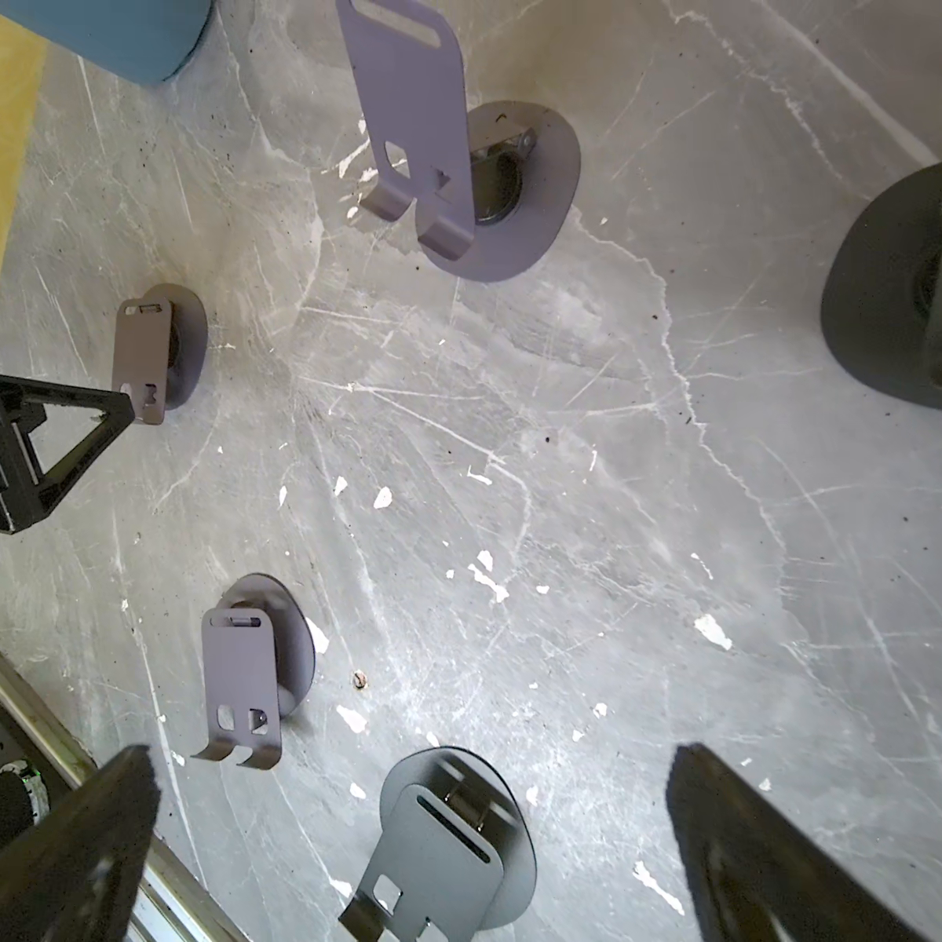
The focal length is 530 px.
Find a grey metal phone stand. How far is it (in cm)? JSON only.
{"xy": [451, 871], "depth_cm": 25.6}
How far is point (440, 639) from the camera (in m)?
0.279
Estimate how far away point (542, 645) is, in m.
0.255
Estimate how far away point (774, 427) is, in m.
0.214
